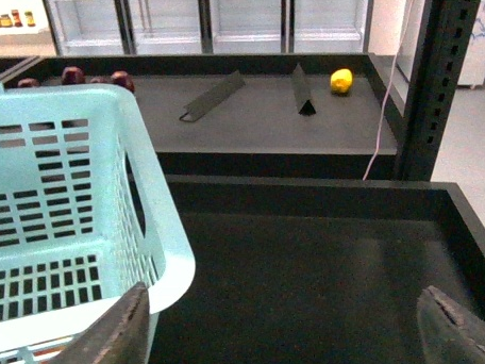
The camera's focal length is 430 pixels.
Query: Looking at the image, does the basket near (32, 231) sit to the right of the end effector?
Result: No
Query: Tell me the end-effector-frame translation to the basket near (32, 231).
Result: Left: 246 millimetres; down: 189 millimetres; forward: 312 millimetres
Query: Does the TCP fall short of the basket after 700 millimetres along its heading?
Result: No
